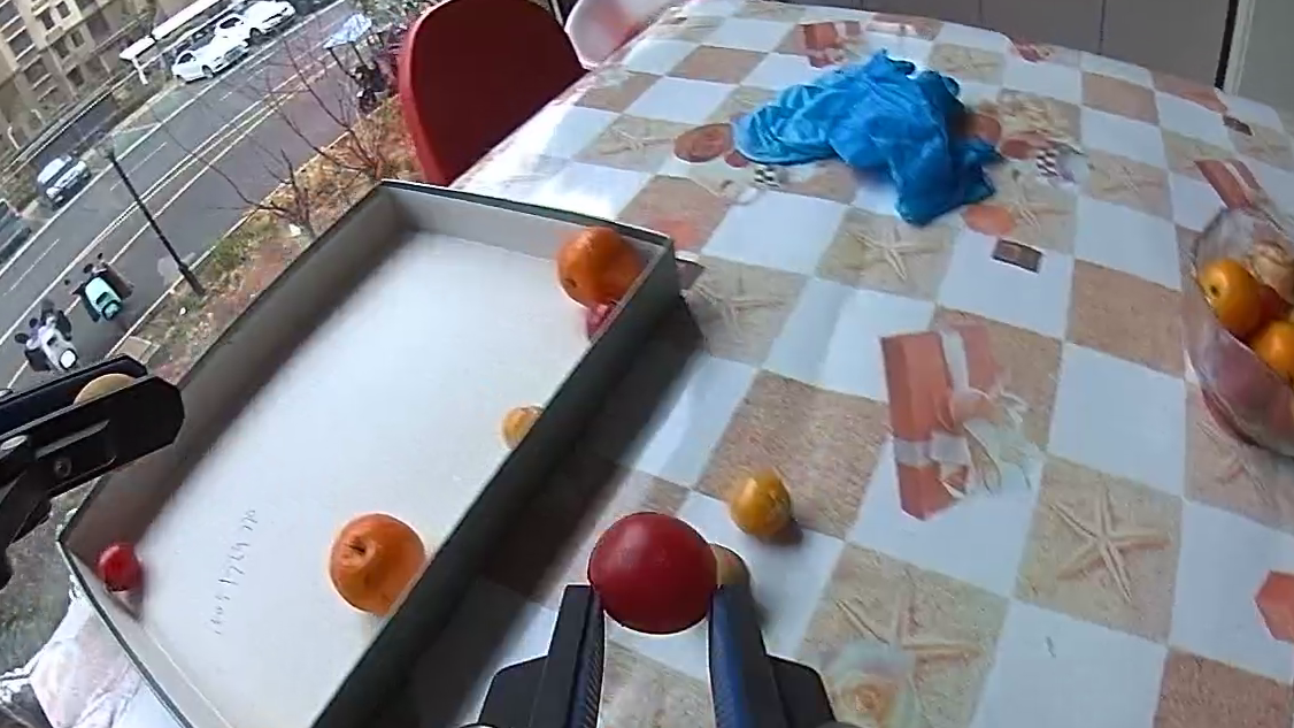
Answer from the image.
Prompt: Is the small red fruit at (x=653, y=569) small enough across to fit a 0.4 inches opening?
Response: No.

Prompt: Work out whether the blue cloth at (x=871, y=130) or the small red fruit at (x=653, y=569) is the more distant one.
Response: The blue cloth.

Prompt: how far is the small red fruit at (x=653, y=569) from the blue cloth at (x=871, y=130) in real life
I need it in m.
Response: 0.333 meters.

